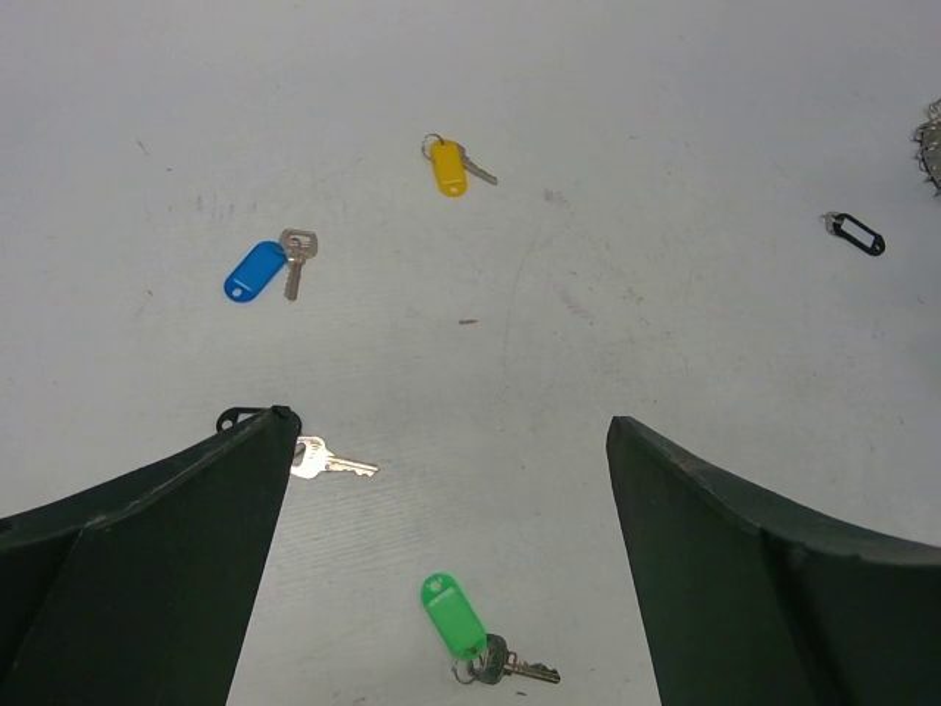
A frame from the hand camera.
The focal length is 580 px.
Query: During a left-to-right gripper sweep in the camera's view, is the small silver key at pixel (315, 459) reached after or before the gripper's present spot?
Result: Before.
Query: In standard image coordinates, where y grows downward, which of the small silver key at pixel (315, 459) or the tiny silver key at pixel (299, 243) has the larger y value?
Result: The small silver key.
